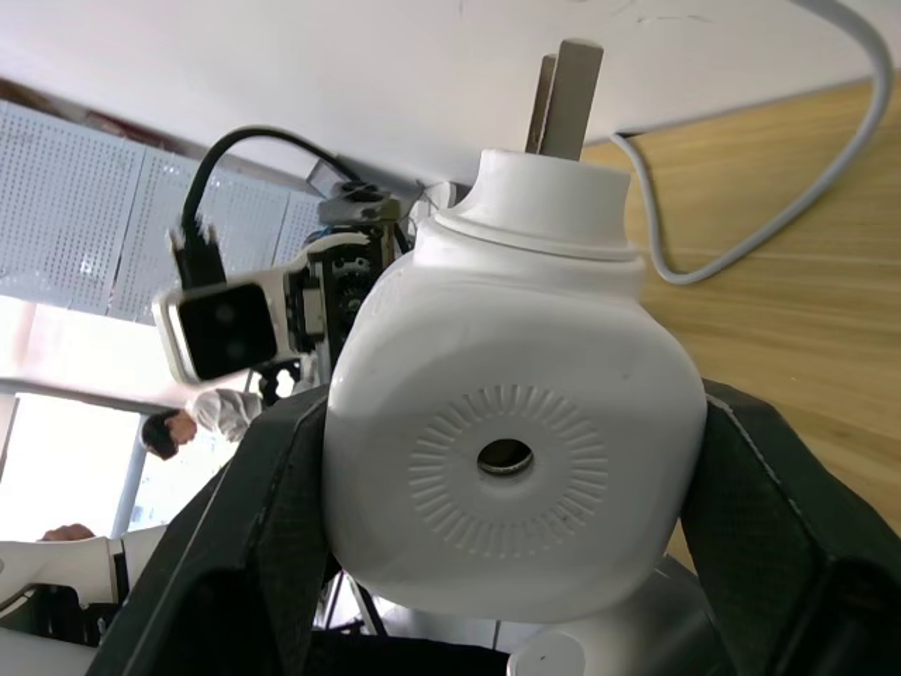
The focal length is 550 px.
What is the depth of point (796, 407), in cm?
30.1
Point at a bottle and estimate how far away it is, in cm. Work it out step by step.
Pixel: (514, 421)
Opposite edges: (485, 616), (555, 158)
Size in the image = sqrt((555 - 485)**2 + (616 - 158)**2) = 463 px
Actual size ~ 7.3 cm
Depth = focal length * actual size / size in the image = 550 * 7.3 / 463 = 8.7 cm
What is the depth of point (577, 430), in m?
0.079
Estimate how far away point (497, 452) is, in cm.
8.6
